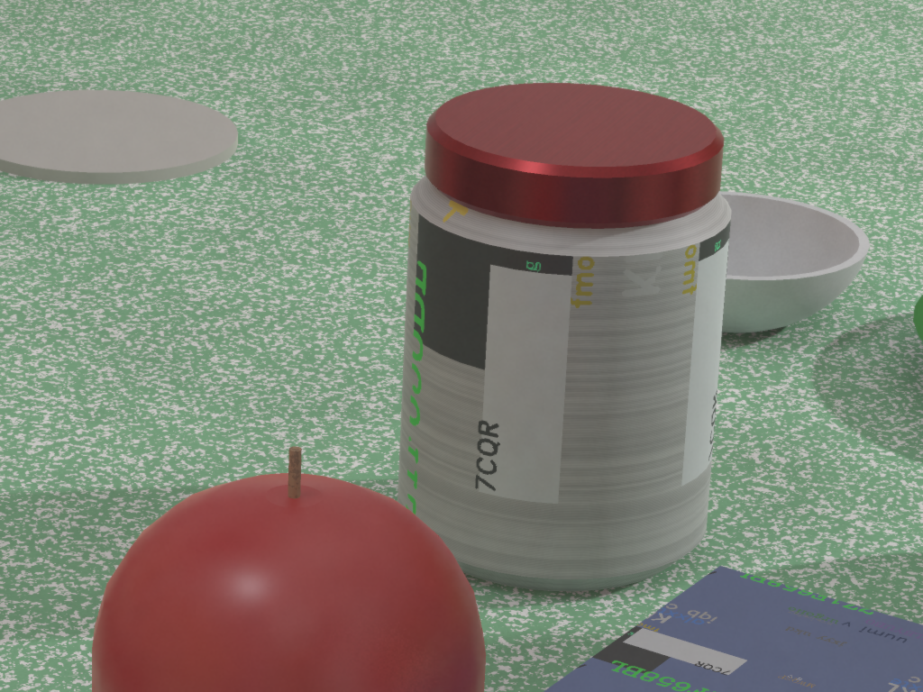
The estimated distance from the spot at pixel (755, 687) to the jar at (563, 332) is 5 inches.
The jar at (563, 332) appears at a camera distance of 30 inches.
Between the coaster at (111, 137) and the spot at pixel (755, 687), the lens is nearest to the spot at pixel (755, 687).
